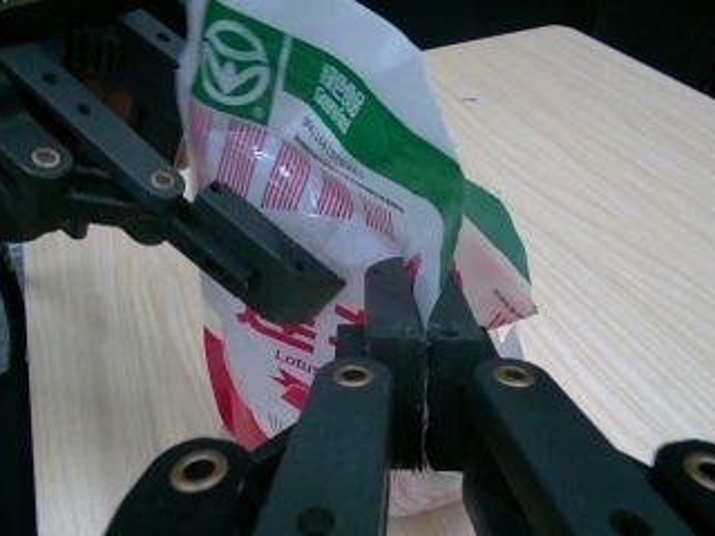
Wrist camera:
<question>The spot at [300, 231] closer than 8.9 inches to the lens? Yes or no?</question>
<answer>Yes</answer>
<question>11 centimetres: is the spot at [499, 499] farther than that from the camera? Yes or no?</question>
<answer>No</answer>
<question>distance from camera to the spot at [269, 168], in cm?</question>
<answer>10.3 centimetres</answer>
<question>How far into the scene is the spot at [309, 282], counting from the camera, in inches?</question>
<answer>4.1 inches</answer>
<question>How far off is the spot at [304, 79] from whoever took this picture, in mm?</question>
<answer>89 millimetres</answer>
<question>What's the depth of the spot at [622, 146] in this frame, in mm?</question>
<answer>405 millimetres</answer>
